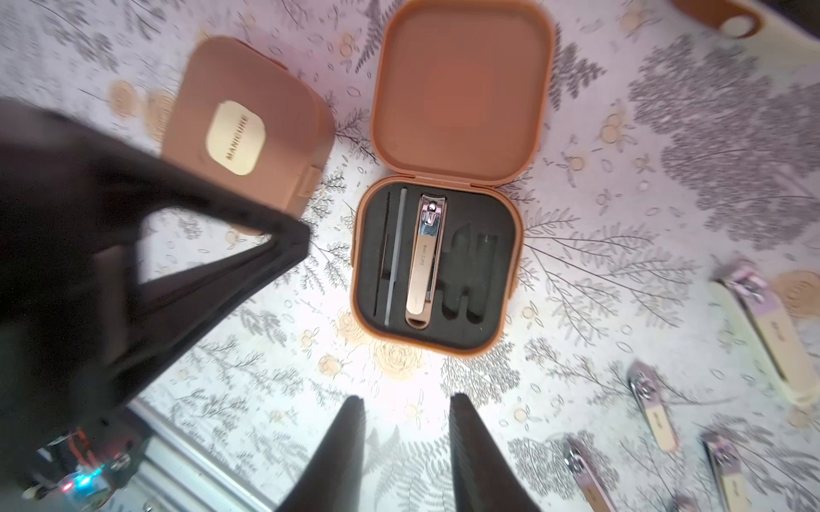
What is the projected distance from the fingertips to the brown case at [266, 164] along the approach direction? [mm] A rough figure will do. Answer in a sentence.
Only counting the approach direction, the brown case at [266, 164] is forward of the fingertip plane by 135 millimetres.
How far ahead of the fingertips is the small nail clipper at [642, 377], measured along the gripper's pointing direction? [mm] A rough figure will do. Answer in a sentence.
Measured along the approach axis, the fingertips are short of the small nail clipper at [642, 377] by 74 millimetres.
can u tell if the small nail clipper at [642, 377] is left or right of gripper
Answer in a sentence.
The small nail clipper at [642, 377] is positioned to the gripper's right.
From the wrist cam's point of view, where is the brown case at [266, 164] relative to the gripper's aim, horizontally and vertically? [mm] A rough figure will do. Answer in a sentence.
Depth aside, aligning with the brown case at [266, 164] needs a move of 95 millimetres to the left and 51 millimetres up.
